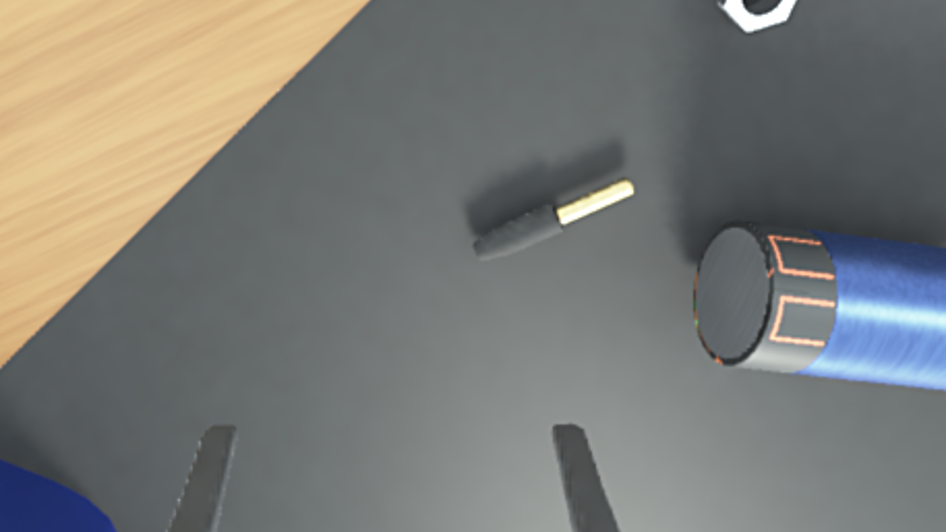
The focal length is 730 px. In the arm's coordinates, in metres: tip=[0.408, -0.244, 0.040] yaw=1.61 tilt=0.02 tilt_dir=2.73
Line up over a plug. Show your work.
Plug: pixel (545, 222)
Spot straight below the gripper: (394, 252)
Gap right in the picture ≈ 0.035 m
Gap up in the picture ≈ 0.014 m
Picture right, in the arm's axes = (cos(yaw), sin(yaw)) = (cos(1.61), sin(1.61)) = (-0.039, 0.999)
Picture up, in the arm's axes = (-sin(yaw), cos(yaw)) = (-0.999, -0.039)
Move = gap right * picture right + gap up * picture up = 0.035 * (-0.039, 0.999) + 0.014 * (-0.999, -0.039) = (-0.015, 0.034) m
Target = tip + move = (0.408, -0.244) + (-0.015, 0.034) = (0.393, -0.210) m
Distance to move = sqrt((-0.015)^2 + 0.034^2) = 0.037 m
Lined up to begin with (within 0.02 m)? 0.037 >= 0.02, so no
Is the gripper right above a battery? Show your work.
Battery: pixel (822, 305)
Spot straight below the gripper: (394, 252)
Gap right in the picture ≈ 0.088 m
Gap up in the picture ≈ 0.009 m (measured in the arm's xy plane; from this camera angle, the point appears below the landing spot)
Picture right, in the arm's axes = (cos(yaw), sin(yaw)) = (cos(1.61), sin(1.61)) = (-0.039, 0.999)
Picture up, in the arm's axes = (-sin(yaw), cos(yaw)) = (-0.999, -0.039)
Move = gap right * picture right + gap up * picture up = 0.088 * (-0.039, 0.999) + 0.009 * (-0.999, -0.039) = (-0.012, 0.088) m
Target = tip + move = (0.408, -0.244) + (-0.012, 0.088) = (0.396, -0.156) m
Distance to move = sqrt((-0.012)^2 + 0.088^2) = 0.089 m
Lined up (within 0.02 m)? 0.089 >= 0.02, so no
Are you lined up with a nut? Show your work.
Nut: pixel (771, 1)
Spot straight below the gripper: (394, 252)
Gap right in the picture ≈ 0.075 m
Gap up in the picture ≈ 0.063 m
Picture right, in the arm's axes = (cos(yaw), sin(yaw)) = (cos(1.61), sin(1.61)) = (-0.039, 0.999)
Picture up, in the arm's axes = (-sin(yaw), cos(yaw)) = (-0.999, -0.039)
Move = gap right * picture right + gap up * picture up = 0.075 * (-0.039, 0.999) + 0.063 * (-0.999, -0.039) = (-0.066, 0.072) m
Target = tip + move = (0.408, -0.244) + (-0.066, 0.072) = (0.342, -0.172) m
Distance to move = sqrt((-0.066)^2 + 0.072^2) = 0.098 m
Lined up (within 0.02 m)? 0.098 >= 0.02, so no
